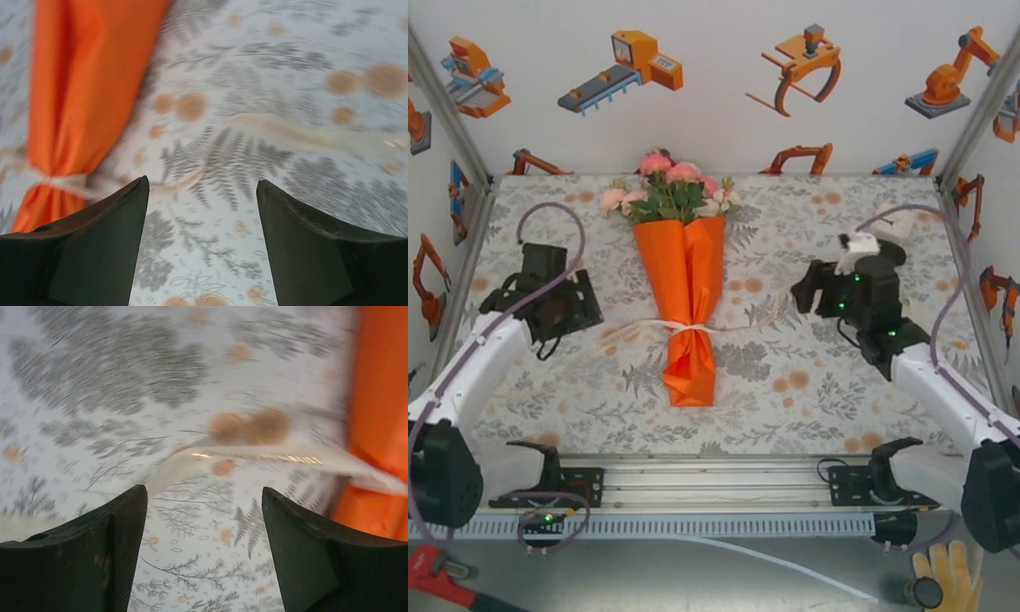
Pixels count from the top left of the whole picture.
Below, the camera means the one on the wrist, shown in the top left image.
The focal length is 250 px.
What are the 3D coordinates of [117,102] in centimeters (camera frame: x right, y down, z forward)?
(-11.0, -6.2, 31.3)

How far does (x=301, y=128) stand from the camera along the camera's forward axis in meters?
0.28

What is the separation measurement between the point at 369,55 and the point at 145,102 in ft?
0.90

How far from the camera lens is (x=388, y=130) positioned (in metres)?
0.25

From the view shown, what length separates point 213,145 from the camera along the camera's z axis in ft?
0.99

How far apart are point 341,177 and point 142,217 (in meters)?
0.21

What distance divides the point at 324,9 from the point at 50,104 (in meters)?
0.35

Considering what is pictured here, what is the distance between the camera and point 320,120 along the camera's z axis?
0.27m

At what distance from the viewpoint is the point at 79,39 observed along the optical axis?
12.07 inches

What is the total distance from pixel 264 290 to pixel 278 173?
0.12 metres

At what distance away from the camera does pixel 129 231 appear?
111 millimetres

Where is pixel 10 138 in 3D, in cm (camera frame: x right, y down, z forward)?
(-32.7, -2.2, 41.7)

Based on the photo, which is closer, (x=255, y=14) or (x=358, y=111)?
(x=358, y=111)

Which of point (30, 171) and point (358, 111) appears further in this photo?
point (30, 171)

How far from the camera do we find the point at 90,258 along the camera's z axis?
0.07 m

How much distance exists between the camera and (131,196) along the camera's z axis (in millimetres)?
114

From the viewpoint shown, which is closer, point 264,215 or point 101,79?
point 264,215
